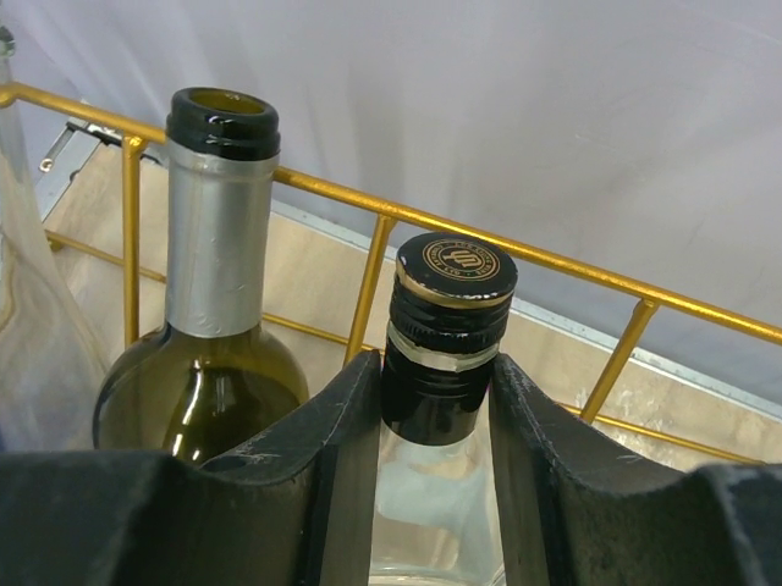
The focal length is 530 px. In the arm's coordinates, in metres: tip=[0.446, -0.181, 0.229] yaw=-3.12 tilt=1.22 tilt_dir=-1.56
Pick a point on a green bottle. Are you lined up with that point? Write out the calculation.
Green bottle: pixel (220, 244)
Where the gripper would land, going straight down: (434, 394)
Offset right in the picture ≈ -0.062 m
Offset up in the picture ≈ 0.039 m
Picture right, in the arm's axes = (cos(yaw), sin(yaw)) = (cos(-3.12), sin(-3.12)) = (-1.000, -0.022)
Picture up, in the arm's axes = (-sin(yaw), cos(yaw)) = (0.022, -1.000)
Move = offset right * picture right + offset up * picture up = -0.062 * (-1.000, -0.022) + 0.039 * (0.022, -1.000) = (0.063, -0.038) m
New position = tip + move = (0.446, -0.181) + (0.063, -0.038) = (0.509, -0.219) m
Length of the move = sqrt(0.063^2 + (-0.038)^2) = 0.074 m
Lined up (within 0.02 m)? 0.074 >= 0.02, so no
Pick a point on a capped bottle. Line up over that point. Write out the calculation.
Capped bottle: pixel (451, 307)
Where the gripper would land, going straight down: (434, 394)
Offset right in the picture ≈ 0.002 m
Offset up in the picture ≈ 0.009 m
Picture right, in the arm's axes = (cos(yaw), sin(yaw)) = (cos(-3.12), sin(-3.12)) = (-1.000, -0.022)
Picture up, in the arm's axes = (-sin(yaw), cos(yaw)) = (0.022, -1.000)
Move = offset right * picture right + offset up * picture up = 0.002 * (-1.000, -0.022) + 0.009 * (0.022, -1.000) = (-0.002, -0.009) m
New position = tip + move = (0.446, -0.181) + (-0.002, -0.009) = (0.444, -0.190) m
Length of the move = sqrt((-0.002)^2 + (-0.009)^2) = 0.009 m
Already lined up (within 0.02 m)? 0.009 < 0.02, so yes
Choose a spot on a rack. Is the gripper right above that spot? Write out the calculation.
Rack: pixel (646, 293)
Where the gripper would land, going straight down: (434, 394)
Offset right in the picture ≈ 0.064 m
Offset up in the picture ≈ 0.031 m
Picture right, in the arm's axes = (cos(yaw), sin(yaw)) = (cos(-3.12), sin(-3.12)) = (-1.000, -0.022)
Picture up, in the arm's axes = (-sin(yaw), cos(yaw)) = (0.022, -1.000)
Move = offset right * picture right + offset up * picture up = 0.064 * (-1.000, -0.022) + 0.031 * (0.022, -1.000) = (-0.063, -0.032) m
New position = tip + move = (0.446, -0.181) + (-0.063, -0.032) = (0.383, -0.213) m
Length of the move = sqrt((-0.063)^2 + (-0.032)^2) = 0.071 m
Lined up (within 0.02 m)? 0.071 >= 0.02, so no
